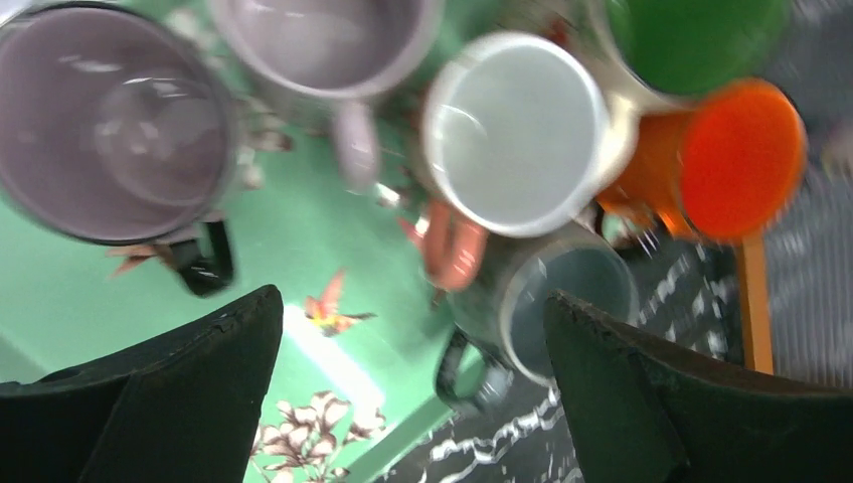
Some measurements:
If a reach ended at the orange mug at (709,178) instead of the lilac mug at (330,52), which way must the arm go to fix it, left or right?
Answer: Left.
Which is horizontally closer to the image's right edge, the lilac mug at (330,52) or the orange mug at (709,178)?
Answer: The orange mug.
